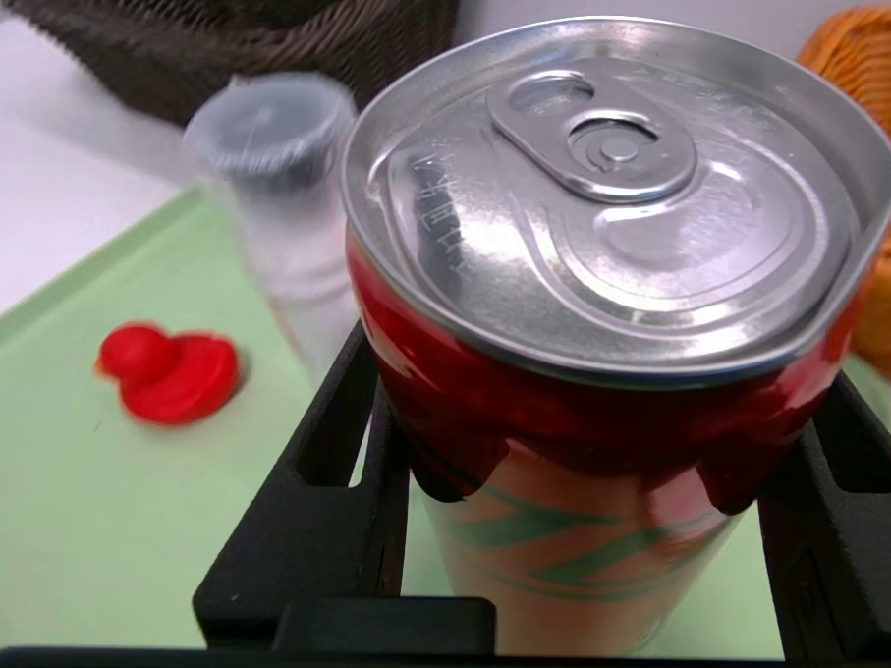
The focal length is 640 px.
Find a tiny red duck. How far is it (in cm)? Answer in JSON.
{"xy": [177, 371], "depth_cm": 26.8}
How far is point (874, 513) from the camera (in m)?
0.077
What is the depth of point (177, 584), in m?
0.228
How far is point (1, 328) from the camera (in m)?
0.318
